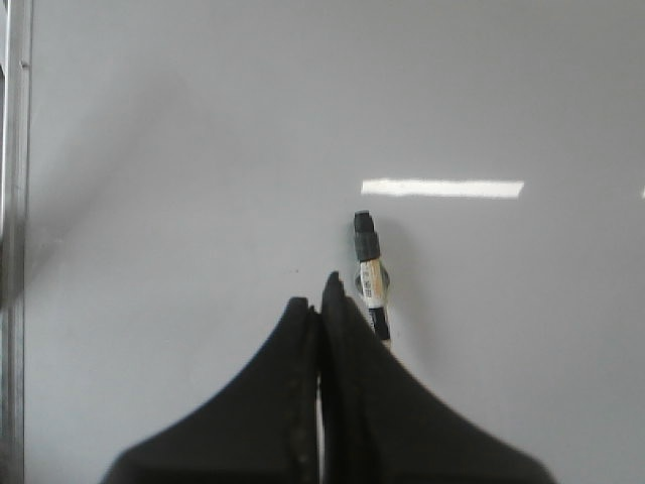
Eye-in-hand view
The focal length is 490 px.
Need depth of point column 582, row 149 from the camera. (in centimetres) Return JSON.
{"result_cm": 42.0}

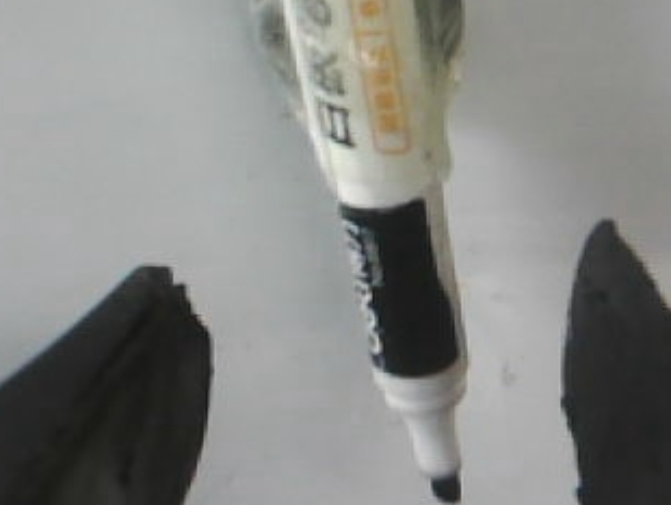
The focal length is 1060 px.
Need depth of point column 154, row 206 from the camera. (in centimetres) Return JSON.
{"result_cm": 17.9}

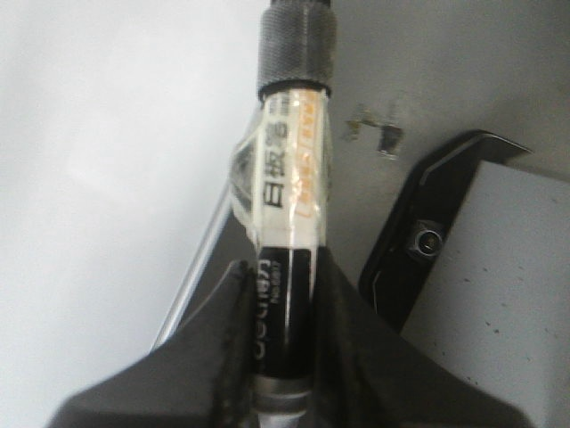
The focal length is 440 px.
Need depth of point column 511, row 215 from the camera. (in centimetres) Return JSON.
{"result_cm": 67.4}

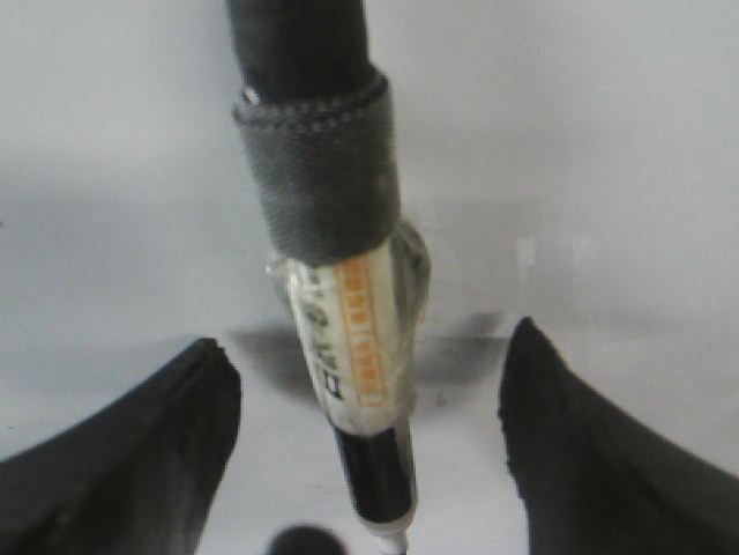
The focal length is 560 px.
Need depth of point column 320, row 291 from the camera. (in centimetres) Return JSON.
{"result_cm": 8.4}

